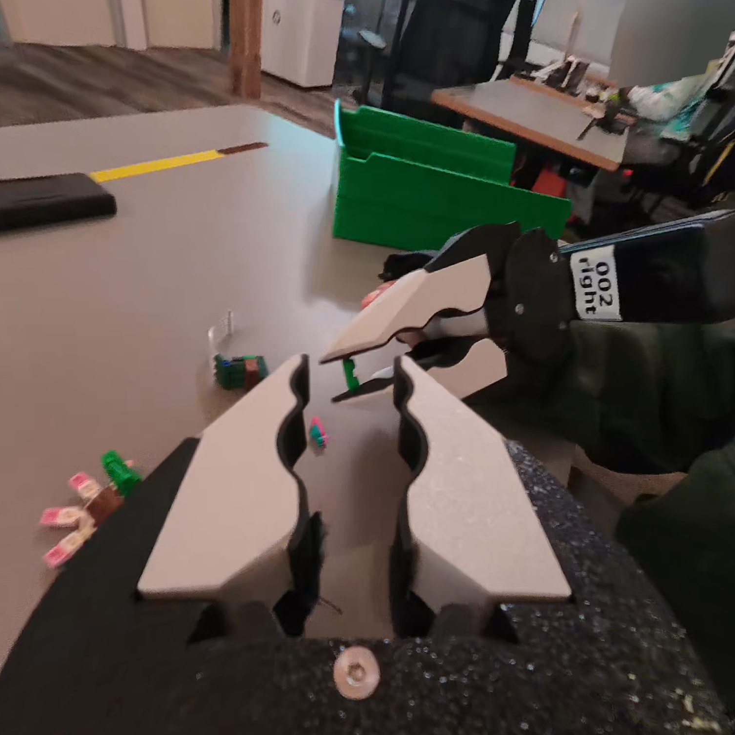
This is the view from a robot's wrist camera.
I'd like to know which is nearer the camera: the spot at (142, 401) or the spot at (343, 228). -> the spot at (142, 401)
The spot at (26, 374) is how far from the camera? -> 10.1 inches
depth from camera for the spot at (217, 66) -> 155.1 inches
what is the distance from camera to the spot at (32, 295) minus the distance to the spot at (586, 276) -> 3.1 inches
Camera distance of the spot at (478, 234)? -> 8.2 inches
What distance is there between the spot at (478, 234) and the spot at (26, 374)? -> 11.7 inches
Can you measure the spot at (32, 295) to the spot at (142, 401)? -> 5.8 inches
